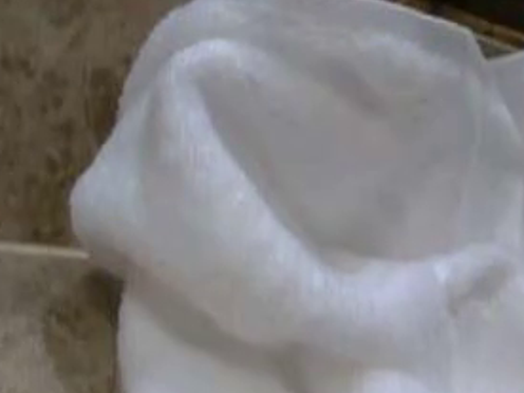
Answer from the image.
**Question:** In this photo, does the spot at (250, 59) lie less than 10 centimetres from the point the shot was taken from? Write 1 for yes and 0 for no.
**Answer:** 0

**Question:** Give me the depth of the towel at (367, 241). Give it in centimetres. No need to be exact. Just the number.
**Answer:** 23

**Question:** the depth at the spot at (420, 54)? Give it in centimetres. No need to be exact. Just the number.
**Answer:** 23

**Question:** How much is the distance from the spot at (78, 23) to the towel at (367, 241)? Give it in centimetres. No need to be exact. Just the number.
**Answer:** 14

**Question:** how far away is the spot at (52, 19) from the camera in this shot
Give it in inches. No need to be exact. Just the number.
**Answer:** 11

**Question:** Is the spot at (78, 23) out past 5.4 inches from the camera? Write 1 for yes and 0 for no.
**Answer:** 1

